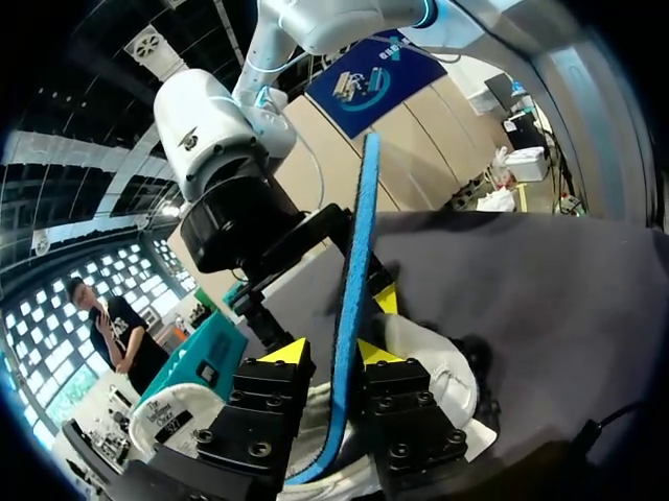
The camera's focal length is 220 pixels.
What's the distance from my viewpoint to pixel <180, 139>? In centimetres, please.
That's 15 cm.

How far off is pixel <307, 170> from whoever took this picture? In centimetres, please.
The depth is 196 cm.

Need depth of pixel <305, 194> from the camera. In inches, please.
It's 80 in away.

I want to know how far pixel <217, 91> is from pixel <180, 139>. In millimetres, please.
Straight line: 78 mm.

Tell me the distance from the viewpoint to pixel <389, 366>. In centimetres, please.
Somewhere near 8 cm.

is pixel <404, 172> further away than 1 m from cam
yes

